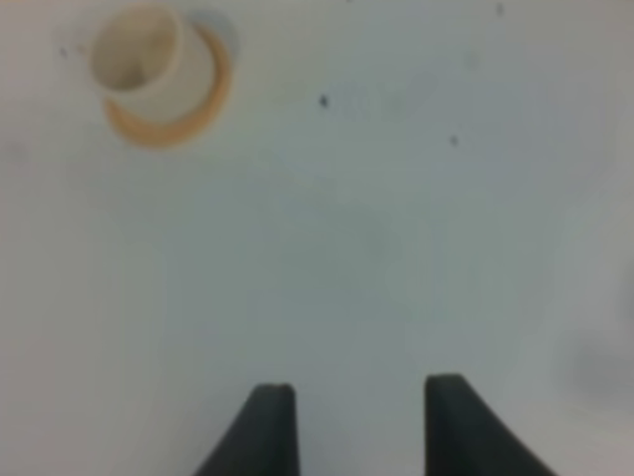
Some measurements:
[INFO] the spot at (227, 393) distance to camera (centimetres): 36.0
[INFO] the spot at (370, 445) distance to camera (centimetres): 33.5
[INFO] the spot at (537, 212) distance to camera (centimetres): 34.5
[INFO] the spot at (462, 294) distance to camera (centimetres): 34.3
